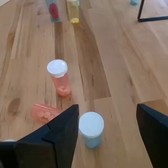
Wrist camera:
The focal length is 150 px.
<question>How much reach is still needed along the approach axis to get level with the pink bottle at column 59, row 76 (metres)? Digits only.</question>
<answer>0.094</answer>
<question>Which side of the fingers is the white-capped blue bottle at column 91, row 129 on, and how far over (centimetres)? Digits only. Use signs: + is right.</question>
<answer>-1.5</answer>
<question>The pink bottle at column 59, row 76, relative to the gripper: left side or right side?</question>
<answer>left</answer>
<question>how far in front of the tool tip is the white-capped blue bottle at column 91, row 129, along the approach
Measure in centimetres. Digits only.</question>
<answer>2.9</answer>
